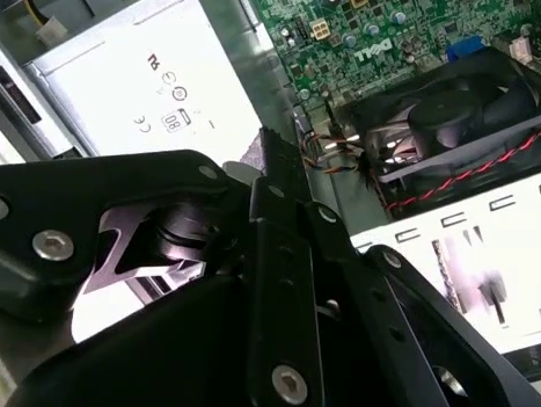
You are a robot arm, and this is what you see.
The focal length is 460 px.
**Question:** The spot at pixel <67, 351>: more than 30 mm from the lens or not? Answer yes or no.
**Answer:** yes

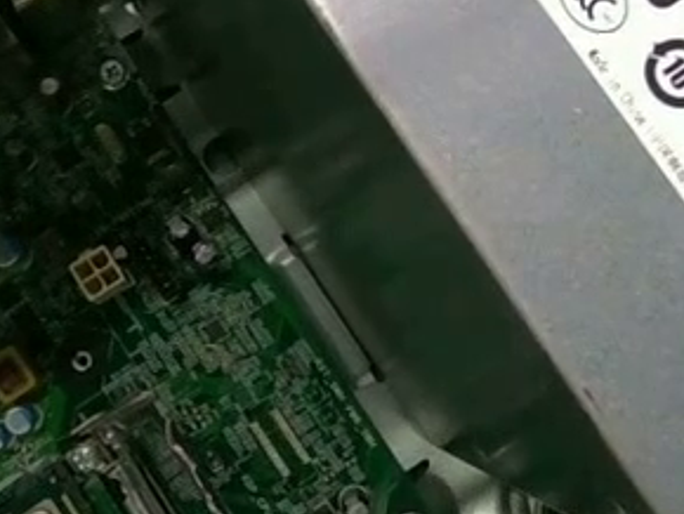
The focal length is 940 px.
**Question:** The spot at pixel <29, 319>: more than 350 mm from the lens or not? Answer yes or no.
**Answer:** no

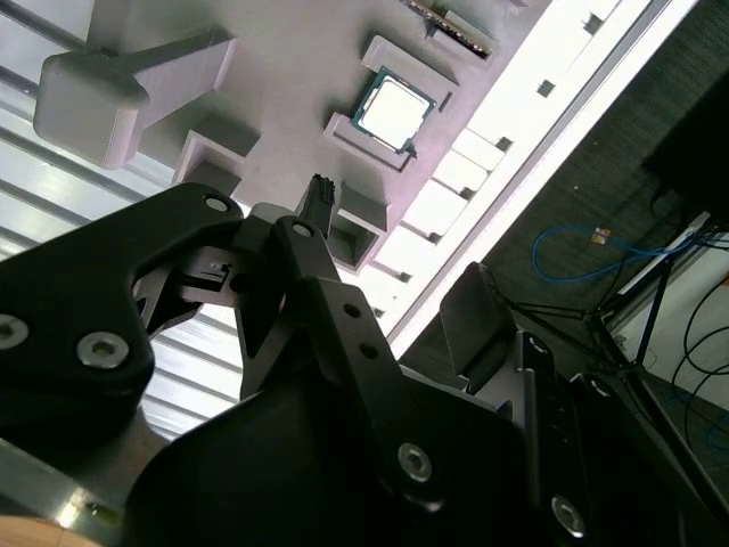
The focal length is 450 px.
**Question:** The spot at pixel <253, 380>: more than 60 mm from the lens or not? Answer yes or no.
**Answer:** yes

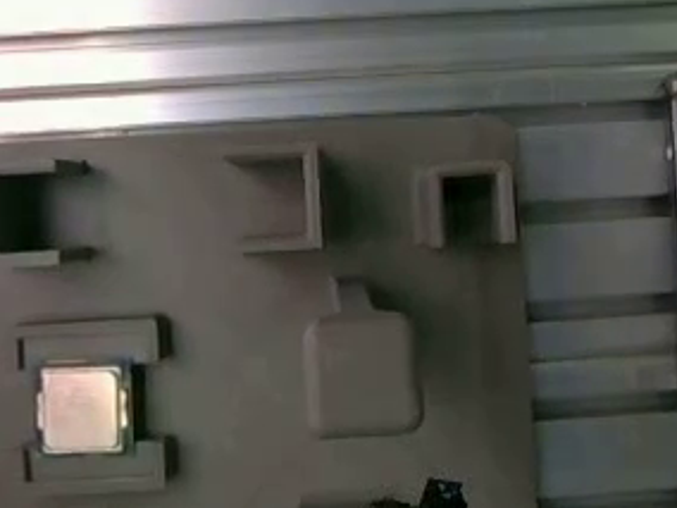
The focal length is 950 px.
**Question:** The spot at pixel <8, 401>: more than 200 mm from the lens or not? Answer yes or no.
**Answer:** yes

